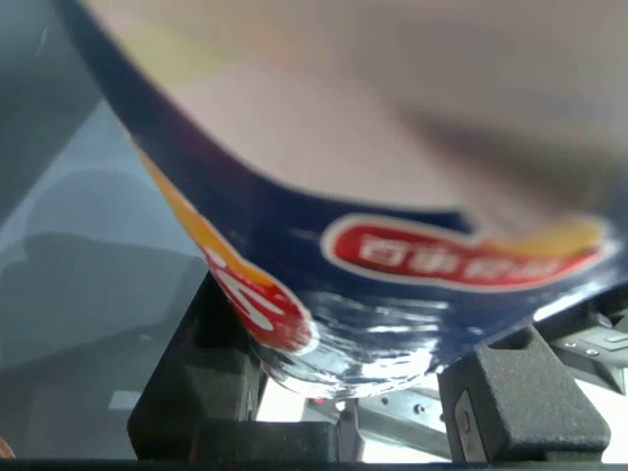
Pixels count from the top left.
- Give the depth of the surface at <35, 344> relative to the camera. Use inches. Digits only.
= 7.5
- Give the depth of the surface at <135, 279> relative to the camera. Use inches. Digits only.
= 8.7
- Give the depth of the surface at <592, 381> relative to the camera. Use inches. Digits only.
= 15.4
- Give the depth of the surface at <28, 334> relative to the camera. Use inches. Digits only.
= 7.5
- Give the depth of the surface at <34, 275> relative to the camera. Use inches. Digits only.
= 8.0
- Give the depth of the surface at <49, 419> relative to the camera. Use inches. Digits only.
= 7.0
